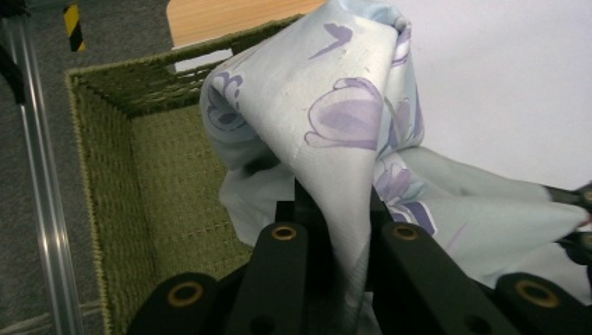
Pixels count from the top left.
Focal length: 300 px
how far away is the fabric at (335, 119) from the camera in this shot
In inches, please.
Close to 3.3 in.
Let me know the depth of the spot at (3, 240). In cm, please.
Looks like 104.6 cm.
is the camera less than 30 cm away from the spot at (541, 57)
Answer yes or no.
no
